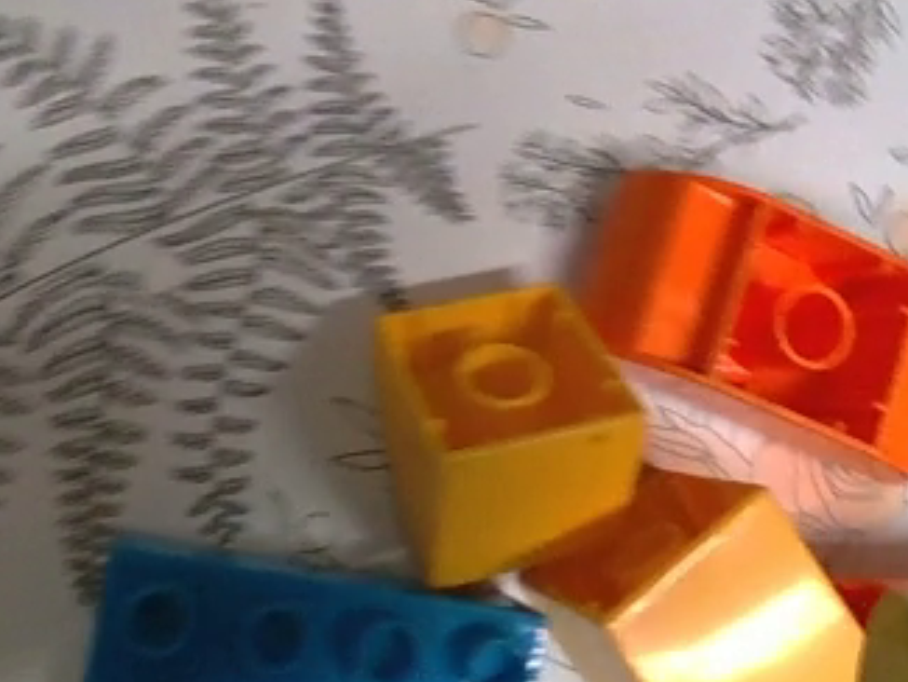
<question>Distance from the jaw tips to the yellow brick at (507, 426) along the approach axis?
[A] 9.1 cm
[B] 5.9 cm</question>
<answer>[B]</answer>
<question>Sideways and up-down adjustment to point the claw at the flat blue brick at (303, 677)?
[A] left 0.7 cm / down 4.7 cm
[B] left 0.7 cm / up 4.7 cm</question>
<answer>[A]</answer>
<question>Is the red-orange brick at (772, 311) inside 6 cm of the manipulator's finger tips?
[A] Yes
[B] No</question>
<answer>[B]</answer>
